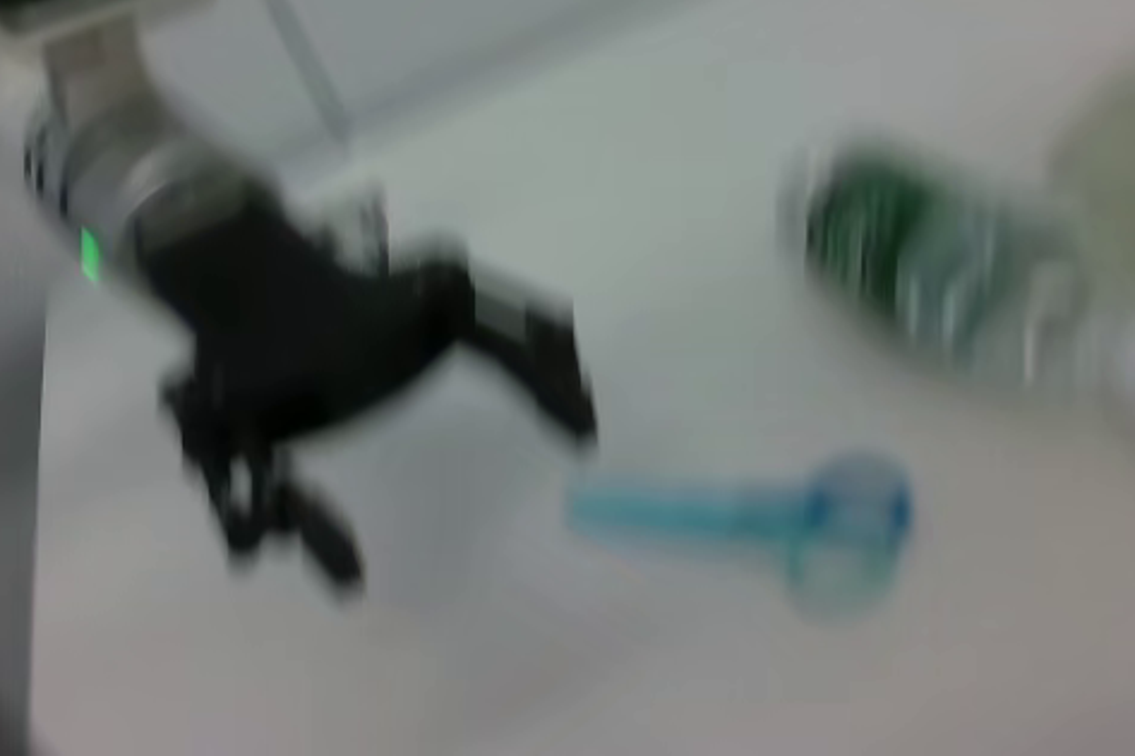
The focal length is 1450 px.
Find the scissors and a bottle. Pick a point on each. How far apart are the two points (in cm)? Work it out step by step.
Scissors: pixel (836, 529), depth ≈ 45.8 cm
Bottle: pixel (980, 277), depth ≈ 46.3 cm
Difference across the image ≈ 9.2 cm
Depth difference = 46.3 - 45.8 = 0.5 cm
Straight-line distance = √(difference across the image² + depth difference²) = √(9.2² + 0.5²) = 9.2 cm
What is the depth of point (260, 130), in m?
0.883
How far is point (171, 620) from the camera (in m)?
0.546
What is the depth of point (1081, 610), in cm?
40.4
